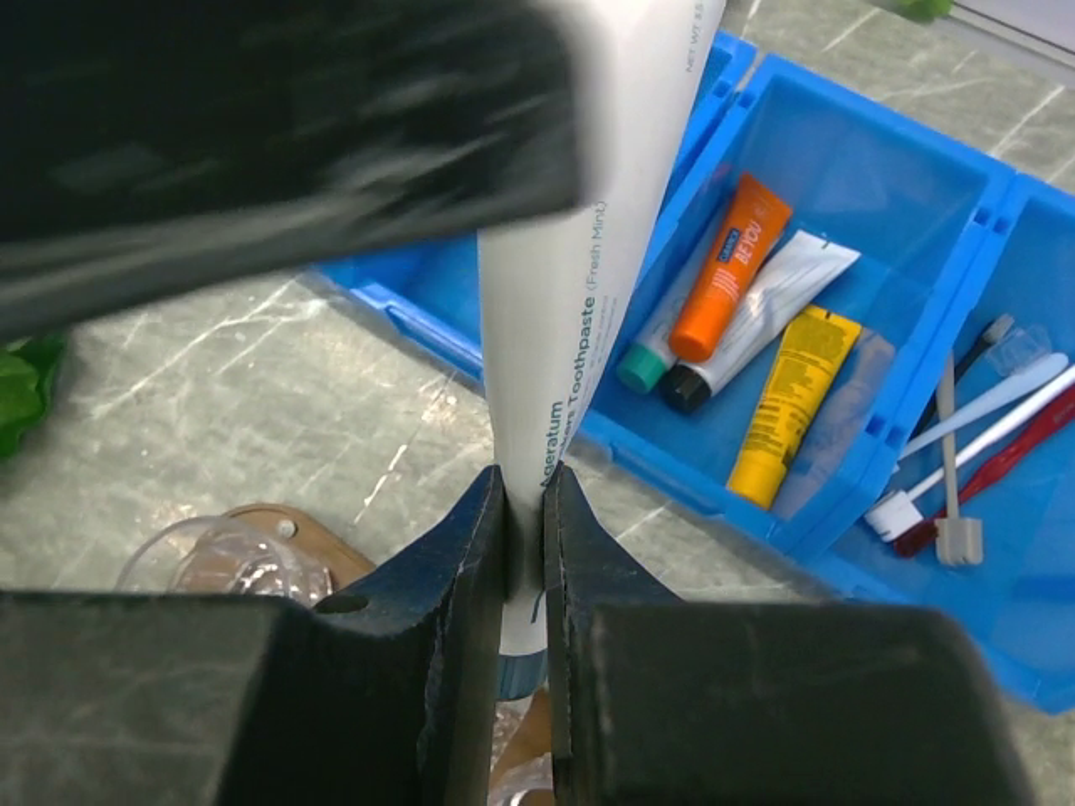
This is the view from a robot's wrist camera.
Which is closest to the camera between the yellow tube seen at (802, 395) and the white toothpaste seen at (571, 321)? the white toothpaste
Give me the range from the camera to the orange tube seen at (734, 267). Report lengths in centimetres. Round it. 41 cm
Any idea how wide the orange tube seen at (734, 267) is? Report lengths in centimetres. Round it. 3 cm
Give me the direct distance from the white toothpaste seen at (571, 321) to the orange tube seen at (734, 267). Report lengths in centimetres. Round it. 33 cm
